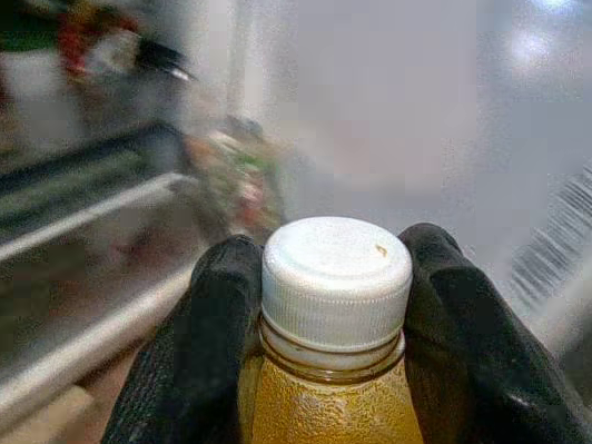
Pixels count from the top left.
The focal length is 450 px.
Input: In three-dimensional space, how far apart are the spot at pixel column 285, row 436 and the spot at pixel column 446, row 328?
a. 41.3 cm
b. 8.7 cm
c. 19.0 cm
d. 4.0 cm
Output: d. 4.0 cm
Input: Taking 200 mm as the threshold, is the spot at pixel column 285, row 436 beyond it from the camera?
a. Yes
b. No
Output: b. No
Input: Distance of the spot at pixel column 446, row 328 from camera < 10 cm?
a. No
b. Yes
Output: b. Yes
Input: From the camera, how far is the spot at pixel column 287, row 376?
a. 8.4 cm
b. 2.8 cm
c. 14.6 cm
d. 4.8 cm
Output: a. 8.4 cm
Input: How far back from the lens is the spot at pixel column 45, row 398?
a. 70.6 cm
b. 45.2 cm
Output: a. 70.6 cm
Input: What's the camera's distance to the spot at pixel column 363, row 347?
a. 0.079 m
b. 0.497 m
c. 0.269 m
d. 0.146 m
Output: a. 0.079 m
